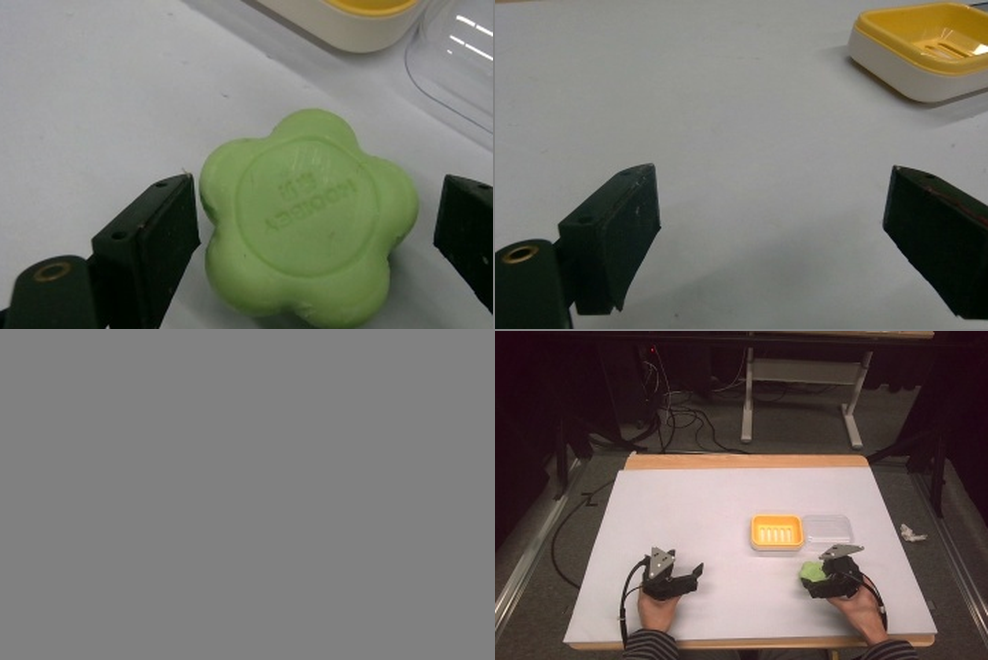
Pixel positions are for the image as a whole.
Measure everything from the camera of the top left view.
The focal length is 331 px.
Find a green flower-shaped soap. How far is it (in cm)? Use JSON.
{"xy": [308, 220], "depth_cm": 8.6}
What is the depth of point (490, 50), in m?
0.147
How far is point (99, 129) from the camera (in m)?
0.134
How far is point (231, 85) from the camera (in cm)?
14.1
